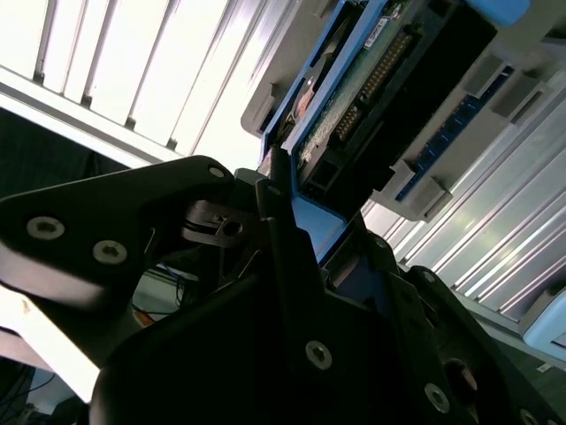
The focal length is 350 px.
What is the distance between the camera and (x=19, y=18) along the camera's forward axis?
271mm

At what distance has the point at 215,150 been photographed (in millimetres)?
329

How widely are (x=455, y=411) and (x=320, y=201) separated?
8.2 centimetres

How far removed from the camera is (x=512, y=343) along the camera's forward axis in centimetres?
46.5

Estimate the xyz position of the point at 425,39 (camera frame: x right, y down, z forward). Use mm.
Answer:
(45, -53, 109)

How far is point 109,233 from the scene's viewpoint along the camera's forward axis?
0.248ft

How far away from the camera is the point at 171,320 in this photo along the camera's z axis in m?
0.067

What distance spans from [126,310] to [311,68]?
18.6 centimetres

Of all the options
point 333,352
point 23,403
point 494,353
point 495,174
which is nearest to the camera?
point 333,352

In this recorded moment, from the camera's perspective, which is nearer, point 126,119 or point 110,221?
point 110,221

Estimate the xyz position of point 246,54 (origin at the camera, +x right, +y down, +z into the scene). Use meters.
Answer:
(-0.029, -0.127, 0.285)

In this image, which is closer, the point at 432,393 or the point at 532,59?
the point at 432,393

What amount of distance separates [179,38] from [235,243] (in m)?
0.233

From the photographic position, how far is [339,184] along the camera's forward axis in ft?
0.436

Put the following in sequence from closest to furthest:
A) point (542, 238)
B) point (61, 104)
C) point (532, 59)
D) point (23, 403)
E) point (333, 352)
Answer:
1. point (333, 352)
2. point (532, 59)
3. point (61, 104)
4. point (542, 238)
5. point (23, 403)

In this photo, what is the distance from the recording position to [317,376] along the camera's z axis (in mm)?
63

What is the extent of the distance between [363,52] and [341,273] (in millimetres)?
83

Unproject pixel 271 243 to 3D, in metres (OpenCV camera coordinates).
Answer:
(-0.003, 0.009, 0.091)

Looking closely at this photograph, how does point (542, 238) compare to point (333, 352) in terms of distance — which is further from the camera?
point (542, 238)

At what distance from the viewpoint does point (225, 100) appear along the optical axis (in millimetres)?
305

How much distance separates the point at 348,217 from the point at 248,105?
0.641 ft

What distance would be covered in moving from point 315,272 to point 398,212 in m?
0.288

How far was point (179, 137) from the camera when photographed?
32.2 centimetres
